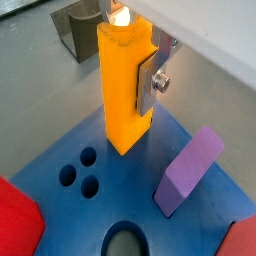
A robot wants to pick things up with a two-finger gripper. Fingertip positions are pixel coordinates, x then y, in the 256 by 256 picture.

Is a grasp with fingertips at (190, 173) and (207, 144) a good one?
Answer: No

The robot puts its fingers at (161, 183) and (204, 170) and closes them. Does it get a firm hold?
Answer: No

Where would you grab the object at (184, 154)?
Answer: [[166, 155], [203, 201]]

